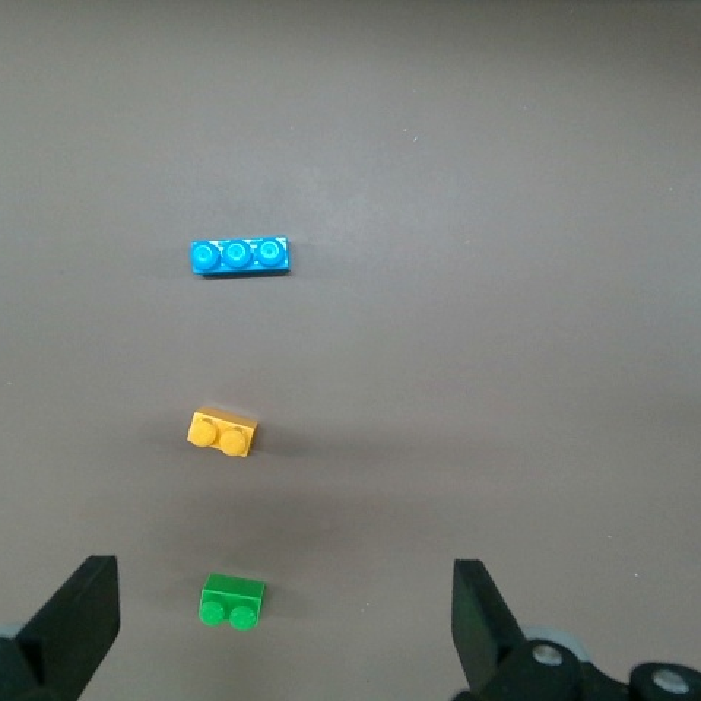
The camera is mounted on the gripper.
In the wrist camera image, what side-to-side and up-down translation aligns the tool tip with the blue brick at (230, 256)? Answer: Left: 81 millimetres and up: 125 millimetres
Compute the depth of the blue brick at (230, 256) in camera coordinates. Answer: 543 millimetres
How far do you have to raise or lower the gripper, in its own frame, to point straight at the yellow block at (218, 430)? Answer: Down: 46 millimetres
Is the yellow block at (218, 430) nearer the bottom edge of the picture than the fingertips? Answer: No
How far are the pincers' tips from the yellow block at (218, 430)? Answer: 413 millimetres
